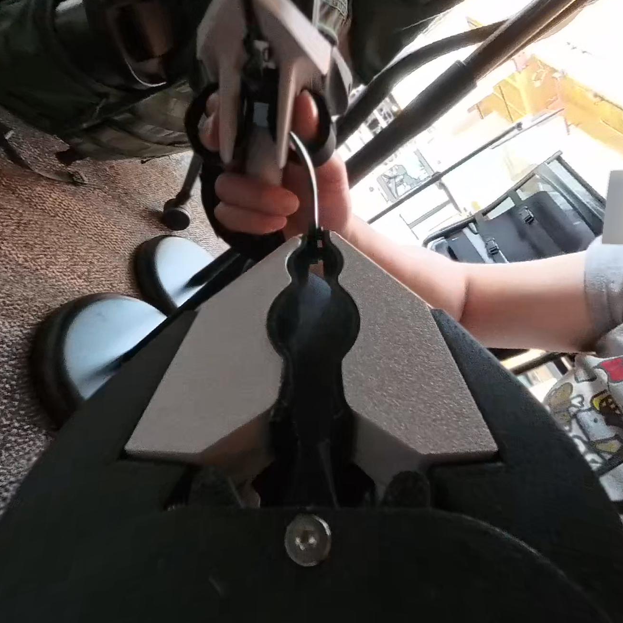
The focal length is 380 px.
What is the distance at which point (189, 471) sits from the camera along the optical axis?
0.066 meters

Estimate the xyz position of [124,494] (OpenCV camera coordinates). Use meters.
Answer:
(-0.028, 0.027, 0.063)

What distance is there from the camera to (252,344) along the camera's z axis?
0.286 ft

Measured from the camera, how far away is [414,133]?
39.5 cm

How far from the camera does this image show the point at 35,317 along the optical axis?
0.535 m

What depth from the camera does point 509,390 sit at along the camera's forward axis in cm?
7.6

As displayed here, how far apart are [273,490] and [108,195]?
2.329ft

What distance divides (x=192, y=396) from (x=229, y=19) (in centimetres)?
13.6

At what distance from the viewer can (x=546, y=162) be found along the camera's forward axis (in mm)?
1477

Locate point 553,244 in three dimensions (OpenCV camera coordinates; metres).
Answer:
(0.916, -0.258, 1.410)

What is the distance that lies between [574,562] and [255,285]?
8.2cm

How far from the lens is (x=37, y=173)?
2.112ft

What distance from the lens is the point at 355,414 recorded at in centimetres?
7.3

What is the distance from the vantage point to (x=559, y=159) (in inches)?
57.21

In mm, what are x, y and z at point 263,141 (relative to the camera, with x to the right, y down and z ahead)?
(-26, -94, 203)
